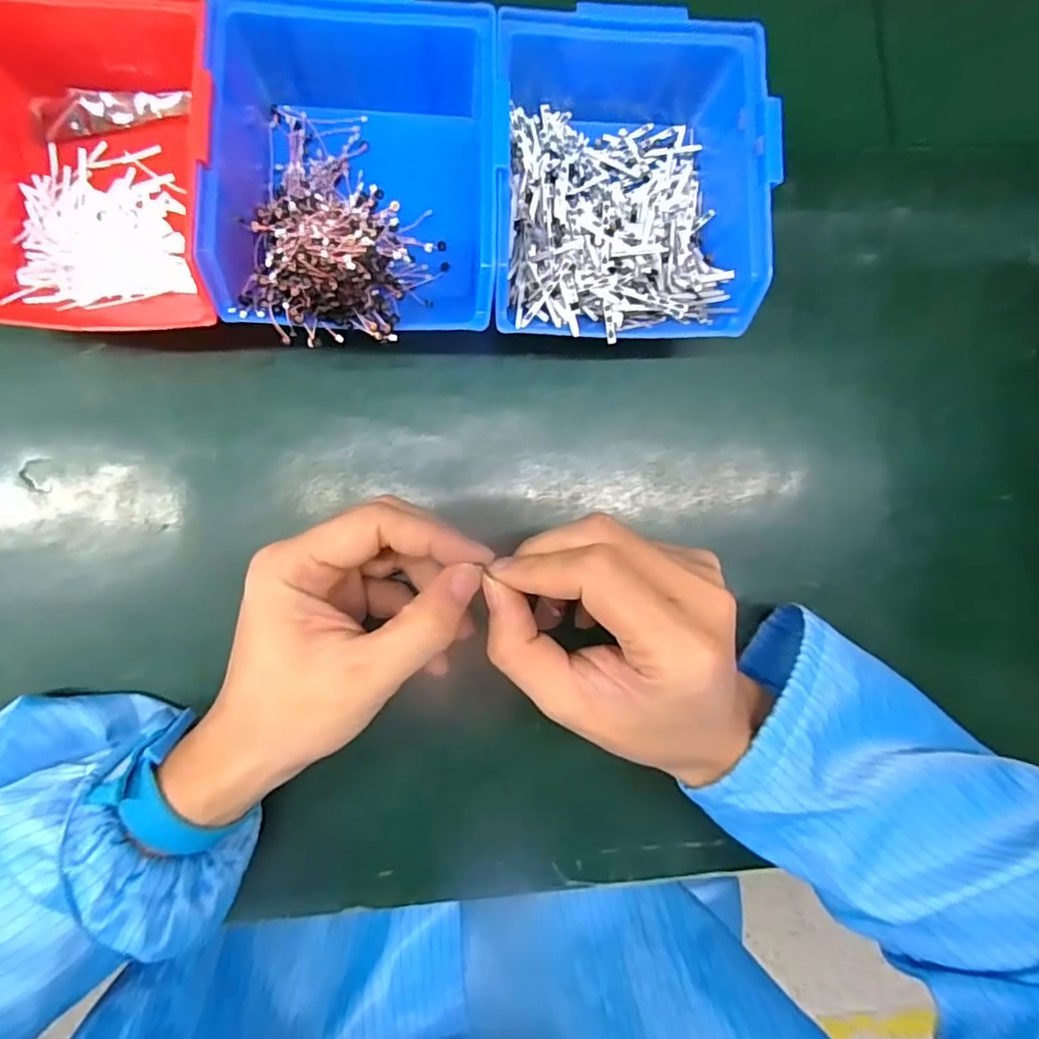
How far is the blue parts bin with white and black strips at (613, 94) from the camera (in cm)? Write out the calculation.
Edges: (638, 5), (638, 338)
True size ≈ 16.5 cm
Size in pixels = 338 − 5 = 333 px
Focal length ≈ 590 px
Distance from the camera = focal length × true size / size in pixels = 590 × 16.5 / 333 = 29.2 cm
